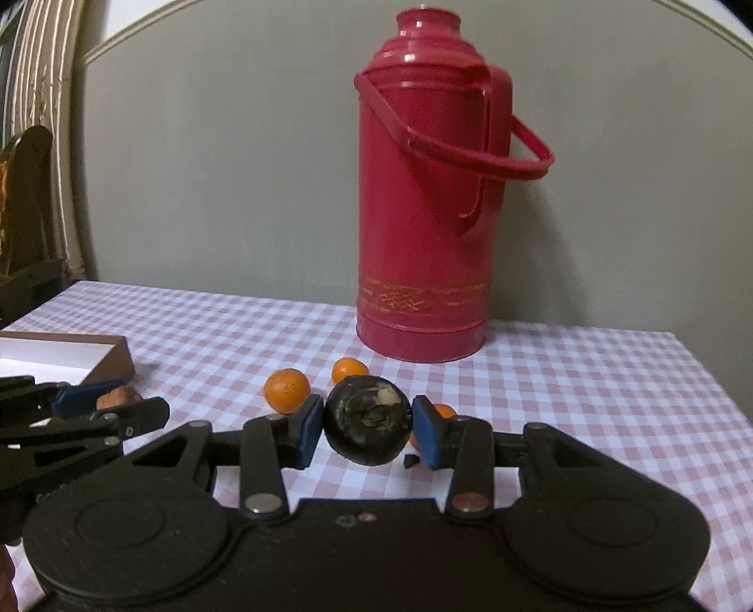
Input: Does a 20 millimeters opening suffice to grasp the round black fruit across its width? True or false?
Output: false
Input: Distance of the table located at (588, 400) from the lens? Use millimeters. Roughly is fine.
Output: about 279 millimeters
